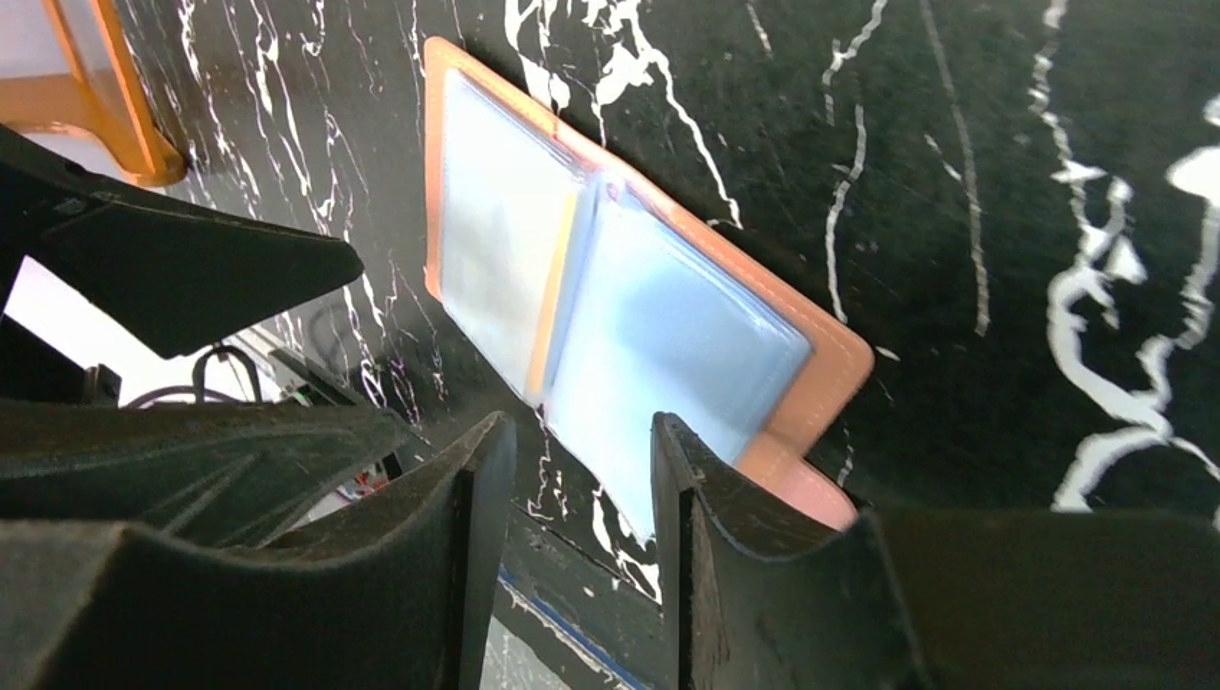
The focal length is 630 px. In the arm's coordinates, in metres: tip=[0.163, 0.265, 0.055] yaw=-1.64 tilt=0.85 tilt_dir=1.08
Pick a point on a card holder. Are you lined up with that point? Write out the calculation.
Card holder: at (625, 316)
Spot straight below the gripper: (667, 371)
Gap right in the picture ~ -0.016 m
Gap up in the picture ~ 0.011 m
Picture right, in the arm's axes = (cos(yaw), sin(yaw)) = (cos(-1.64), sin(-1.64)) = (-0.069, -0.998)
Picture up, in the arm's axes = (-sin(yaw), cos(yaw)) = (0.998, -0.069)
Move = gap right * picture right + gap up * picture up = -0.016 * (-0.069, -0.998) + 0.011 * (0.998, -0.069) = (0.012, 0.015) m
New position = tip + move = (0.163, 0.265) + (0.012, 0.015) = (0.175, 0.280) m
Distance to move = sqrt(0.012**2 + 0.015**2) = 0.019 m
Lined up (within 0.02 m)? 0.019 < 0.02, so yes
